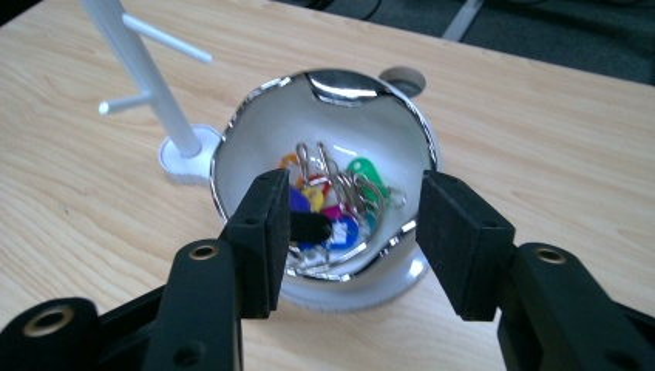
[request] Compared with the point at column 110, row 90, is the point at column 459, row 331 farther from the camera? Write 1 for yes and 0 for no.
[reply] 0
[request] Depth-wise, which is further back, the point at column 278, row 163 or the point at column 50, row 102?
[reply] point at column 50, row 102
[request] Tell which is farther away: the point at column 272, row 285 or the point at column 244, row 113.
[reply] point at column 244, row 113
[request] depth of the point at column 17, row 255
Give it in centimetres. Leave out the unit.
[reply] 27.7
